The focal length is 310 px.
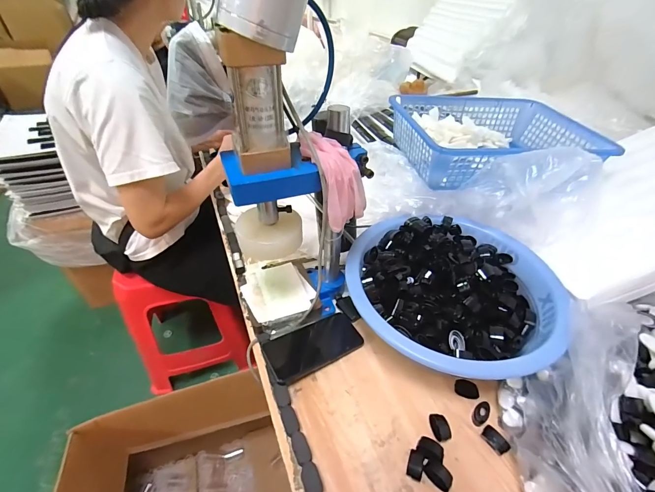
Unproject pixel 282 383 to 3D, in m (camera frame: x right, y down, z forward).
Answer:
(-0.067, 0.205, 0.469)

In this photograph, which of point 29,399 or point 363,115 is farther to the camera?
point 29,399

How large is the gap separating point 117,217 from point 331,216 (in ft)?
1.98

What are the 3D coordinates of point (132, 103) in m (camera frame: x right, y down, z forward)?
(-0.348, -0.255, 0.562)

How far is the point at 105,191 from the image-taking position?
28.37 inches

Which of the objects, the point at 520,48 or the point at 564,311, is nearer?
the point at 564,311

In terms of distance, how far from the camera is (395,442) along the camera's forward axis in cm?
43.1

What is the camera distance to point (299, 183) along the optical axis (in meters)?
0.41

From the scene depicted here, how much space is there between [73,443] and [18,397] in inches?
36.41

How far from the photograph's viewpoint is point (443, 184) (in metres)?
0.61

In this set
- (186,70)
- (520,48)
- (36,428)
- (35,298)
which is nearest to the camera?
(186,70)

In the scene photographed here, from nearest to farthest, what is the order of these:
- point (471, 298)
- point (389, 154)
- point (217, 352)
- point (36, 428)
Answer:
point (471, 298)
point (389, 154)
point (217, 352)
point (36, 428)

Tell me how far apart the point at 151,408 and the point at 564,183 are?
40.17 inches

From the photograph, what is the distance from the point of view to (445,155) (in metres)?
0.56

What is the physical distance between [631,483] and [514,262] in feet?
1.14

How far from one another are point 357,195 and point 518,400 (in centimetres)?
36.1

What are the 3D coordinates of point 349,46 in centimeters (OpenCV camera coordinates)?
(13.8, -123.7, 194.6)

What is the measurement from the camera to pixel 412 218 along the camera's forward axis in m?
0.63

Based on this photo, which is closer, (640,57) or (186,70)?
(186,70)

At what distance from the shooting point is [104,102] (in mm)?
554

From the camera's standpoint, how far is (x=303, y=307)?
0.56 m

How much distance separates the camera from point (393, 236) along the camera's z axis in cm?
60.0

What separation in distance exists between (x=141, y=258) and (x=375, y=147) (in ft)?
2.17
